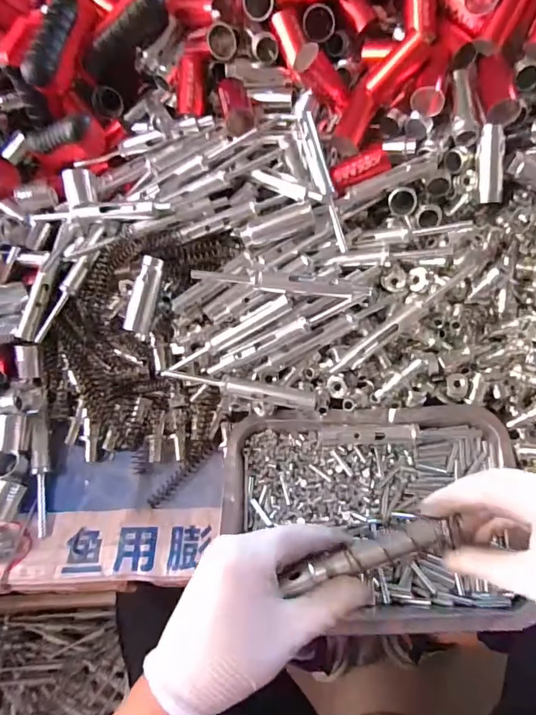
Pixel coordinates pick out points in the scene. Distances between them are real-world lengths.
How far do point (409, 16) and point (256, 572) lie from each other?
0.51 meters

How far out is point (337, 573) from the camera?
11.38 inches

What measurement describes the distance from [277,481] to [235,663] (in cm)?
17.3

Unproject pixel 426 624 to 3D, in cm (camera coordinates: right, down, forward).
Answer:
(11.8, 19.9, 33.1)

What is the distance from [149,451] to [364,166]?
1.115 feet

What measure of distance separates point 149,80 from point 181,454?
41.0 cm

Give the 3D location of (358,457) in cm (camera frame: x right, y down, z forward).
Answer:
(8.4, 9.3, 41.4)

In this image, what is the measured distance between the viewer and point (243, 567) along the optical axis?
27.4 cm

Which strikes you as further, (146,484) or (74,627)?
(74,627)

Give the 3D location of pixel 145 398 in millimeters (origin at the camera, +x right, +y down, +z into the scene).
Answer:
(-119, 41, 468)

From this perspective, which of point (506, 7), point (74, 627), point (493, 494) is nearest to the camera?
point (493, 494)

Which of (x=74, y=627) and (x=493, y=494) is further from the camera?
(x=74, y=627)

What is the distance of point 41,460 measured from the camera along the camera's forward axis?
0.46m

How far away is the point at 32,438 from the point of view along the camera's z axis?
1.513ft

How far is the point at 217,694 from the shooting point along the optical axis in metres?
0.25

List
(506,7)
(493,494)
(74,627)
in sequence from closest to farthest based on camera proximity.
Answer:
1. (493,494)
2. (506,7)
3. (74,627)

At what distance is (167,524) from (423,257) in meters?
0.34

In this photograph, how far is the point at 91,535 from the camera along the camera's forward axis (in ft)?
1.41

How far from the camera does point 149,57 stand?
0.51 m

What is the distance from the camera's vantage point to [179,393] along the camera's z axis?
1.533 ft

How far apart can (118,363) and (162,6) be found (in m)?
0.37

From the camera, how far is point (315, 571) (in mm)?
293

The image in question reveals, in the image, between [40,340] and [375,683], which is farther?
[375,683]
